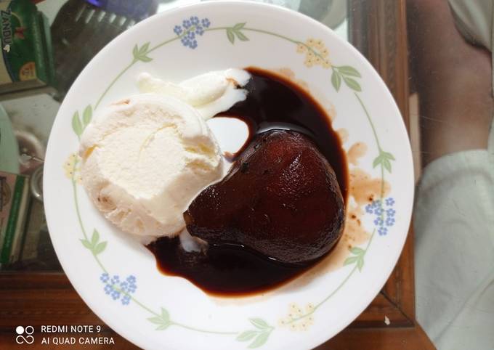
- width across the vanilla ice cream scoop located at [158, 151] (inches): 2.6
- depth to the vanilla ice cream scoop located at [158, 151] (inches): 11.5
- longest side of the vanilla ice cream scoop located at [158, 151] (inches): 3.9
